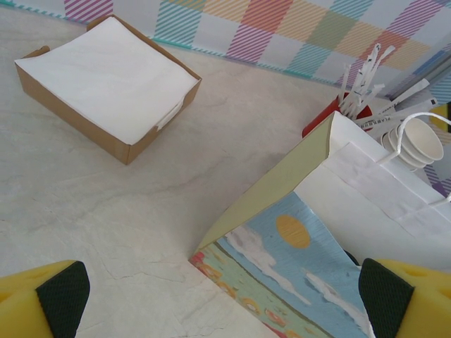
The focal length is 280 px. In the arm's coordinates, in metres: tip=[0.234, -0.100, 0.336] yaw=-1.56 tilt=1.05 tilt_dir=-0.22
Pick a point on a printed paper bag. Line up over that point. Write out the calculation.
Printed paper bag: pixel (310, 239)
Going straight down, the gripper lands at: (126, 322)
Error right in the picture ≈ 0.097 m
Error up in the picture ≈ 0.043 m
Picture right, in the arm's axes = (cos(yaw), sin(yaw)) = (cos(-1.56), sin(-1.56)) = (0.011, -1.000)
Picture up, in the arm's axes = (-sin(yaw), cos(yaw)) = (1.000, 0.011)
Move = error right · picture right + error up · picture up = 0.097 · (0.011, -1.000) + 0.043 · (1.000, 0.011) = (0.044, -0.097) m
New position = tip + move = (0.234, -0.100) + (0.044, -0.097) = (0.278, -0.197) m
Distance to move = √(0.044² + (-0.097)²) = 0.107 m
Already lined up (within 0.02 m)? 0.107 ≥ 0.02, so no
